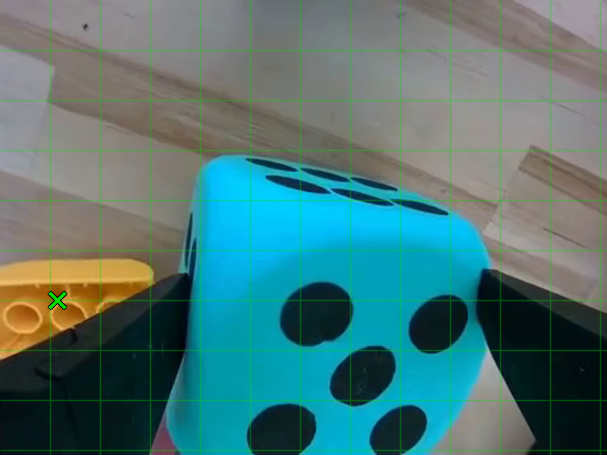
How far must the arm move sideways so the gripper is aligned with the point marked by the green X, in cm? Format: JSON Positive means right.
{"right_cm": -9.5}
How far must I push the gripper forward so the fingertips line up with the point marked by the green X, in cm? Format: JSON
{"estimate_cm": 2.6}
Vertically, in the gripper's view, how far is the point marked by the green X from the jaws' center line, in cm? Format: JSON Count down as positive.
{"down_cm": 1.7}
